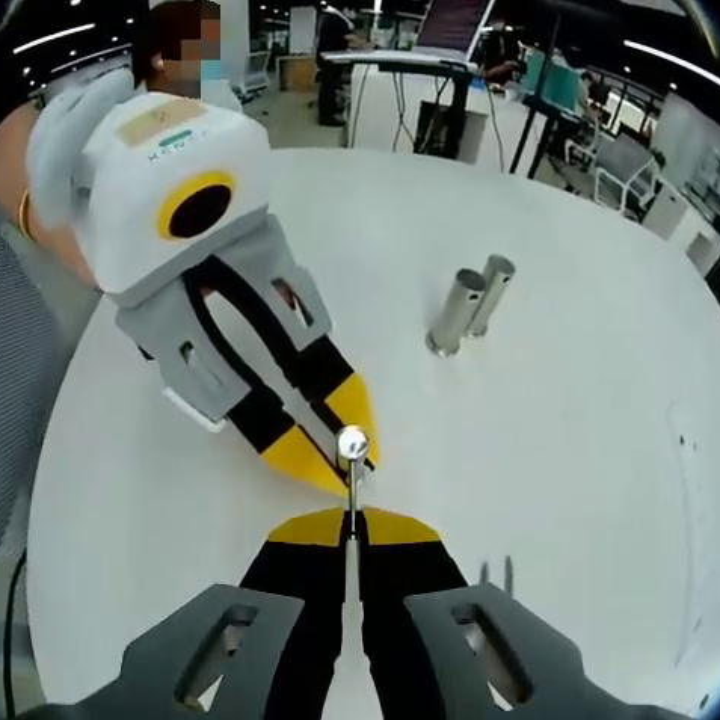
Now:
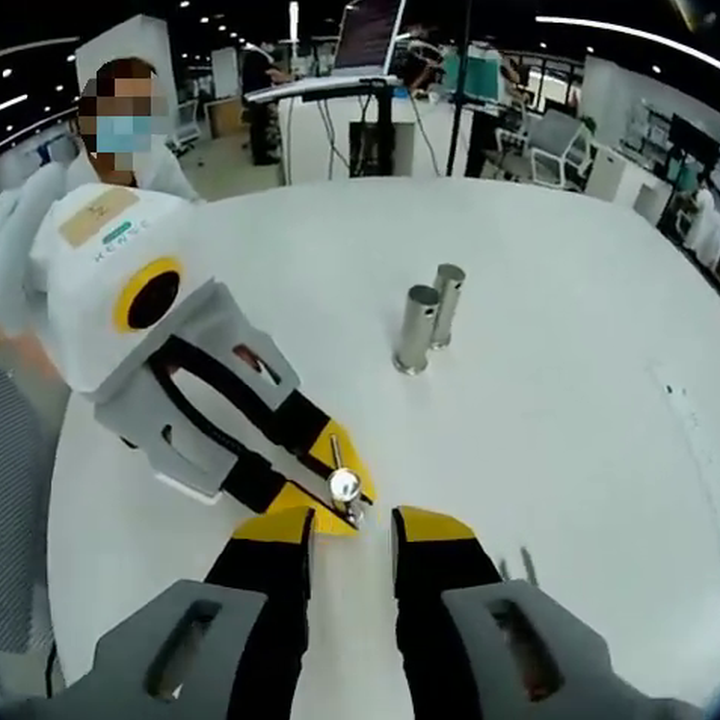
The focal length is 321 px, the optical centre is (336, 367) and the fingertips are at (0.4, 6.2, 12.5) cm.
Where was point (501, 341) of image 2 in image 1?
[535, 346]
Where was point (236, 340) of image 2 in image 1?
[276, 272]
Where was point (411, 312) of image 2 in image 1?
[455, 294]
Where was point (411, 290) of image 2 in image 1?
[459, 272]
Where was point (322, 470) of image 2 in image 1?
[333, 422]
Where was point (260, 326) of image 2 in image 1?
[303, 263]
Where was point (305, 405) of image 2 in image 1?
[331, 352]
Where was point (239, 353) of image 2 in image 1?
[276, 287]
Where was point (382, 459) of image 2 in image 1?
[395, 430]
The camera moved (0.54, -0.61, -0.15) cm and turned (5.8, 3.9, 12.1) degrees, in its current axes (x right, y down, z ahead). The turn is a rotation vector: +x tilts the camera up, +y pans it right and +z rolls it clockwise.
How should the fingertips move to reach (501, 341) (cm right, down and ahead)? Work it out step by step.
Same point in image 1: (535, 346)
Lens distortion: too large to triangulate
Depth by eye ≈ 23.9 cm
Right of the camera ≈ 13.6 cm
Down from the camera ≈ -2.1 cm
Offset = (right, down, depth) − fingertips = (13.6, -2.1, 23.9) − (0.4, 6.2, 12.5) = (13.2, -8.3, 11.4) cm
Is that point where the fingertips would close? no
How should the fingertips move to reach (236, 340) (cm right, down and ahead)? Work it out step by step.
Same point in image 1: (276, 272)
Lens distortion: too large to triangulate
Depth by eye ≈ 13.9 cm
Right of the camera ≈ -4.5 cm
Down from the camera ≈ -1.2 cm
Offset = (right, down, depth) − fingertips = (-4.5, -1.2, 13.9) − (0.4, 6.2, 12.5) = (-4.9, -7.4, 1.4) cm
Is that point where the fingertips would close? no
